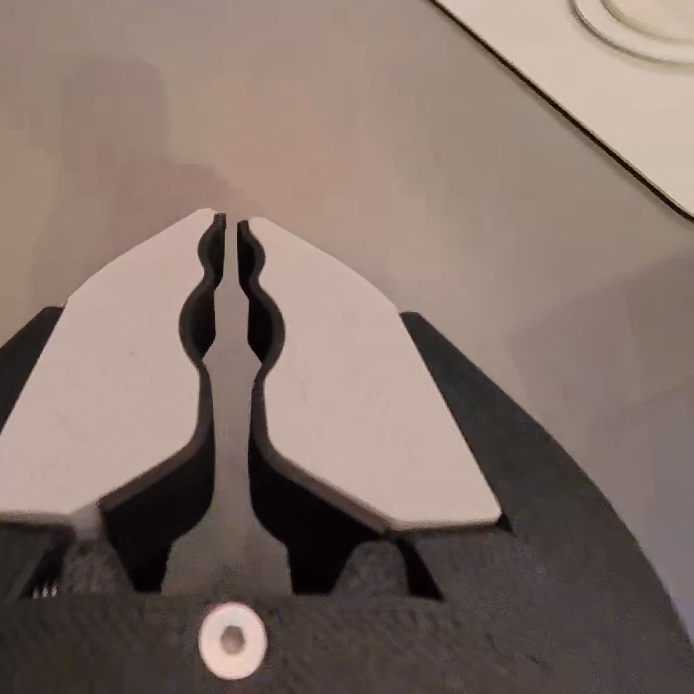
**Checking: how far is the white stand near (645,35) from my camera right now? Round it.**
Approximately 26 cm

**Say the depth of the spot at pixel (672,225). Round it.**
Approximately 24 cm

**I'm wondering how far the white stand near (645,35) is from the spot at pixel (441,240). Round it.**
Approximately 15 cm

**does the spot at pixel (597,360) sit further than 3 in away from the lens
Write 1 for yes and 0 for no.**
1

